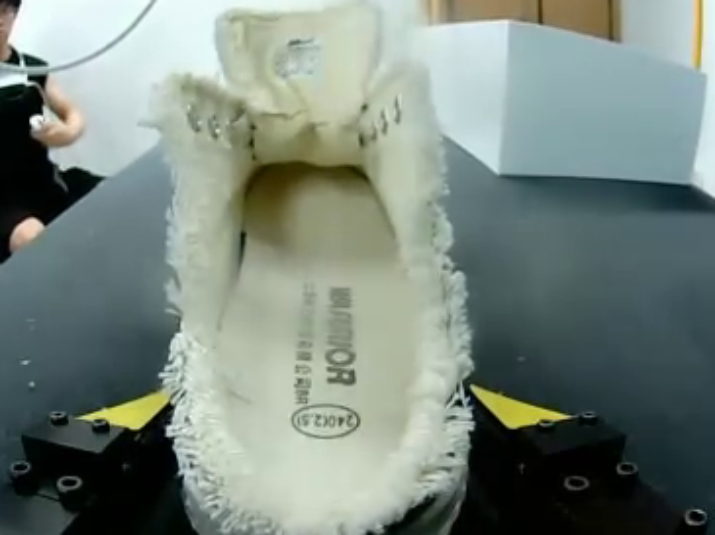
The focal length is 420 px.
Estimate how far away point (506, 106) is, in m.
0.33
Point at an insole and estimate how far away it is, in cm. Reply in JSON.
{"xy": [318, 324], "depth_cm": 13.2}
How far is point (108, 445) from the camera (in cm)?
6.9
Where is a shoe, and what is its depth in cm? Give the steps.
Pixel: (322, 422)
Endpoints: (179, 313), (462, 289)
Span in pixels = sqrt((462 - 179)**2 + (313 - 289)**2) = 284 px
True span ~ 7.1 cm
Depth = focal length * true span / span in pixels = 420 * 7.1 / 284 = 10.5 cm
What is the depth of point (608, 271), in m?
0.20
